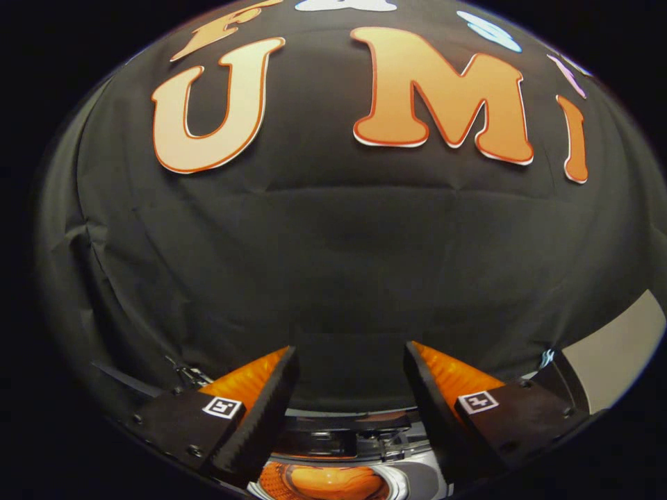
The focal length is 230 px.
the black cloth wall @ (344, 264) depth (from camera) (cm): 47
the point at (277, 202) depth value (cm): 41
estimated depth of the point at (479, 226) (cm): 42
